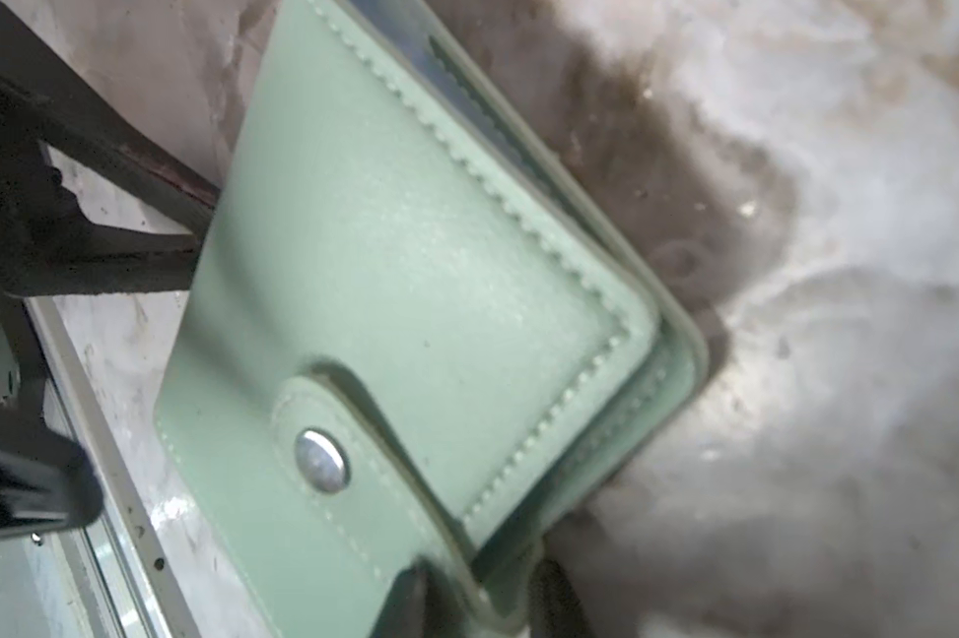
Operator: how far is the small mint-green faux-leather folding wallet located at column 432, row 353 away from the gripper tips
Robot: 3.7 cm
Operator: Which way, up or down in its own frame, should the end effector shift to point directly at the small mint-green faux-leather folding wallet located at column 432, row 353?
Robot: up
